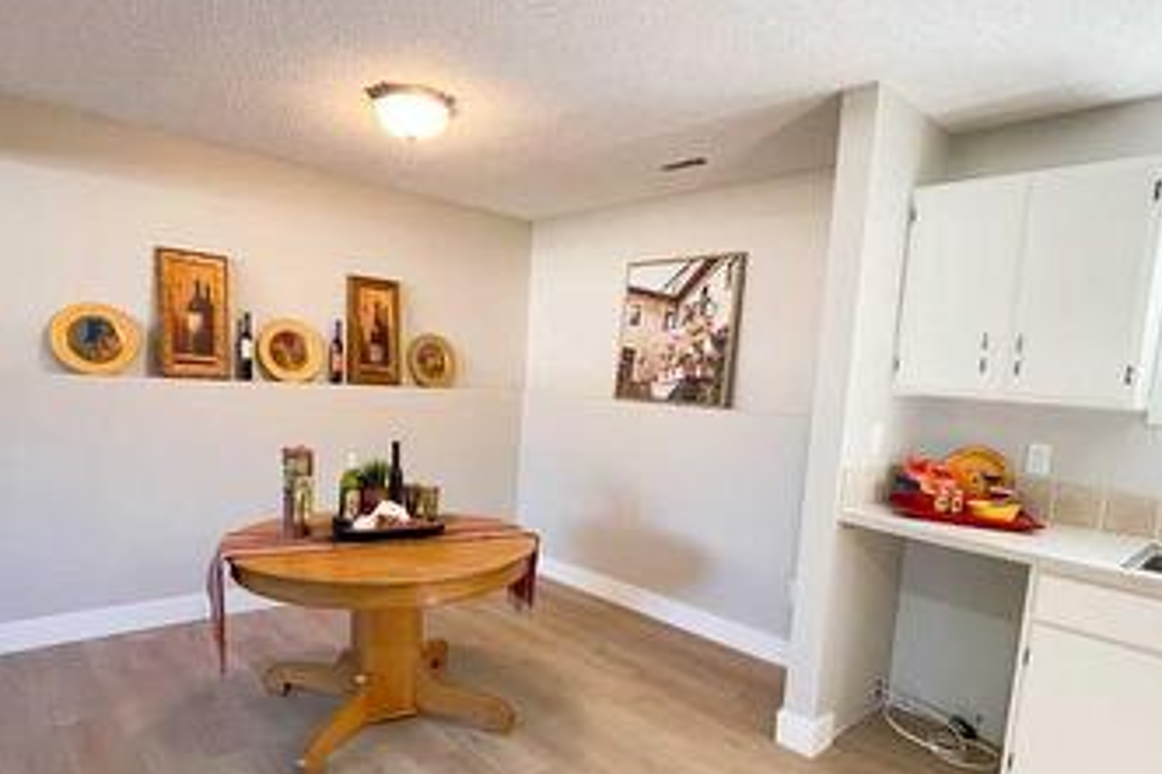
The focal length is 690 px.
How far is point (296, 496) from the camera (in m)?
2.469
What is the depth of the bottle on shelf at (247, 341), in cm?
342.4
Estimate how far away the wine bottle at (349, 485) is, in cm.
250.8
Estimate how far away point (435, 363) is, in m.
4.180
